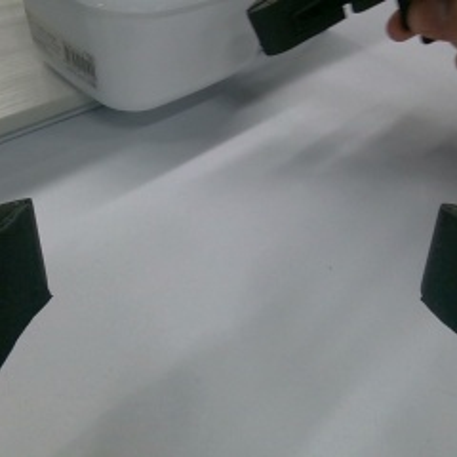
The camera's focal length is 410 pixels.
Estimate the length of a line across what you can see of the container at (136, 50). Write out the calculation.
True size: about 12.4 cm
Opposite edges: (42, 56), (258, 56)
Size in the image = 258 - 42 = 216 px
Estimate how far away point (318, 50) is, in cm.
33.1
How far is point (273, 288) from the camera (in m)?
0.176
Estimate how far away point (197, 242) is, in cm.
19.0
